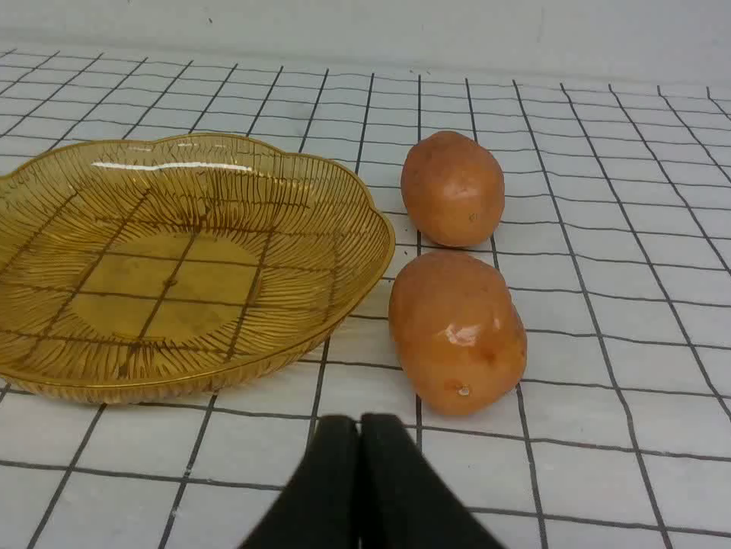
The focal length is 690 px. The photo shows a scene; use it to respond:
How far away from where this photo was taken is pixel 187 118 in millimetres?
613

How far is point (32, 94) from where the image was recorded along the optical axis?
641 mm

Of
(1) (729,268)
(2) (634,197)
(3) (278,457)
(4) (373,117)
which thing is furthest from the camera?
(4) (373,117)

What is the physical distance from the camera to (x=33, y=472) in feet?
0.926

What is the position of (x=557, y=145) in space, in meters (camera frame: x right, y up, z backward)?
(0.164, 0.110, -0.602)

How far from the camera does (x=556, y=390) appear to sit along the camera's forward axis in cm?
34.3

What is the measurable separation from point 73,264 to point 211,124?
0.771 feet

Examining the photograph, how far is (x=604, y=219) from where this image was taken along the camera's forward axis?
1.616ft

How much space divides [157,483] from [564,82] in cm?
61.5

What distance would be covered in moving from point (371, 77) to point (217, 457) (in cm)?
52.6

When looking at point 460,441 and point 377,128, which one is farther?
point 377,128

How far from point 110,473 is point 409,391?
14.0cm

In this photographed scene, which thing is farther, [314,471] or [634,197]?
[634,197]

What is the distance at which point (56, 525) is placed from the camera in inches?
10.31

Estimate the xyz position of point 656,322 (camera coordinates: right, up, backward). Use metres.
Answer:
(0.163, -0.027, -0.395)

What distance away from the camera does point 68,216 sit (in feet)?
1.438

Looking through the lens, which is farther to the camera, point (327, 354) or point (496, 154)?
point (496, 154)

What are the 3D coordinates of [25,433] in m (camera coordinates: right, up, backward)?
(-0.150, -0.070, -0.298)

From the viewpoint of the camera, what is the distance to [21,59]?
0.719 m

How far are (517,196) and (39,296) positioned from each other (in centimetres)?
33.1

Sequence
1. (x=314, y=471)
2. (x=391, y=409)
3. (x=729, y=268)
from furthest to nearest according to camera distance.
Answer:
1. (x=729, y=268)
2. (x=391, y=409)
3. (x=314, y=471)

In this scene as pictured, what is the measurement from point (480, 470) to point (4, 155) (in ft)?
1.437

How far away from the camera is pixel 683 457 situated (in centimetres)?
31.3
